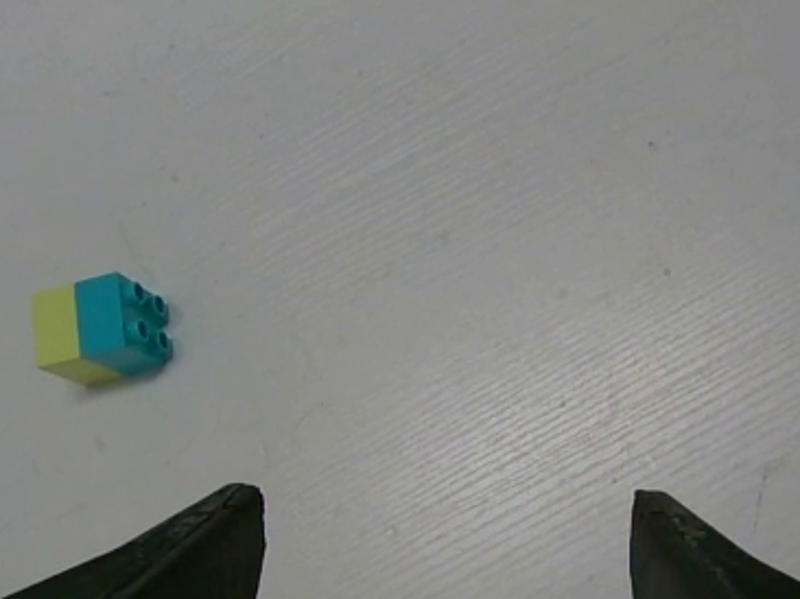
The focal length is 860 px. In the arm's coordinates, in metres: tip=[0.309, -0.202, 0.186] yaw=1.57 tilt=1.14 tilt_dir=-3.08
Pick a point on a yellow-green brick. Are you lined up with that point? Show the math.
Yellow-green brick: pixel (55, 307)
Going straight down, the gripper lands at: (534, 571)
Error right in the image ≈ -0.187 m
Error up in the image ≈ 0.103 m
Image right, in the arm's axes = (cos(yaw), sin(yaw)) = (cos(1.57), sin(1.57)) = (0.001, 1.000)
Image up, in the arm's axes = (-sin(yaw), cos(yaw)) = (-1.000, 0.001)
Move = error right * image right + error up * image up = -0.187 * (0.001, 1.000) + 0.103 * (-1.000, 0.001) = (-0.103, -0.187) m
Goal = tip + move = (0.309, -0.202) + (-0.103, -0.187) = (0.206, -0.389) m
Length of the move = sqrt((-0.103)^2 + (-0.187)^2) = 0.213 m
Lined up (within 0.02 m)? 0.213 >= 0.02, so no
